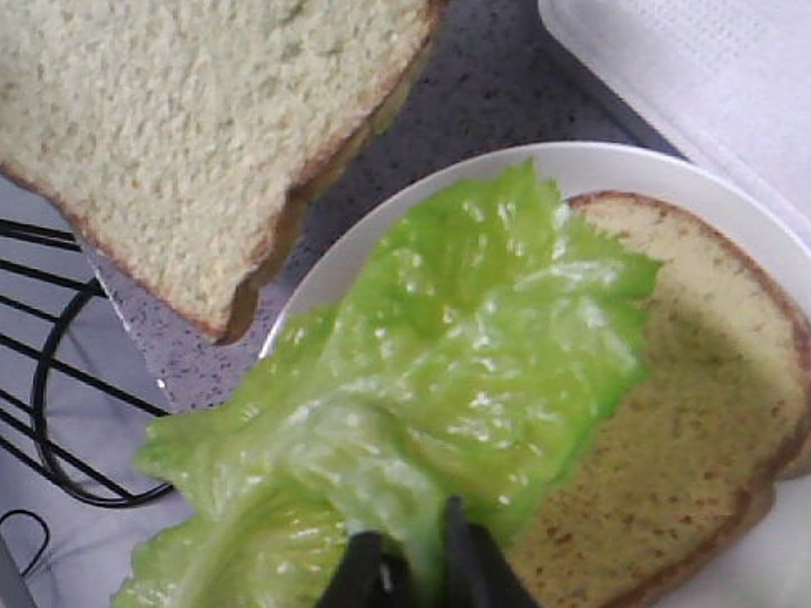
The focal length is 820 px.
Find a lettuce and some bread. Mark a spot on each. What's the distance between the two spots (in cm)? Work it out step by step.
Lettuce: pixel (466, 371), depth ~ 13.1 cm
Bread: pixel (728, 417), depth ~ 20.4 cm
Offset across the image ~ 7.1 cm
Depth offset = 20.4 - 13.1 = 7.3 cm
Straight-line distance = sqrt(offset across the image**2 + depth offset**2) = sqrt(7.1**2 + 7.3**2) = 10.2 cm
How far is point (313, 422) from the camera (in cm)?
13.0
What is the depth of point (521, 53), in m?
0.29
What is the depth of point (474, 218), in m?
0.14
